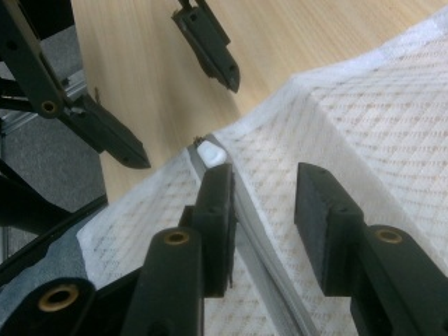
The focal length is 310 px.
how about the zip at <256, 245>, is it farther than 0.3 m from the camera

No

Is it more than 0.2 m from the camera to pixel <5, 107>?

No

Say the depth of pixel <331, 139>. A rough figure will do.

0.14 m

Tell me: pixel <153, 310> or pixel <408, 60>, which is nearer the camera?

Pixel <153, 310>

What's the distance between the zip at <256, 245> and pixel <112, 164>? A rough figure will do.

0.10 m

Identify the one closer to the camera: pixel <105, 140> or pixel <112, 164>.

Pixel <105, 140>

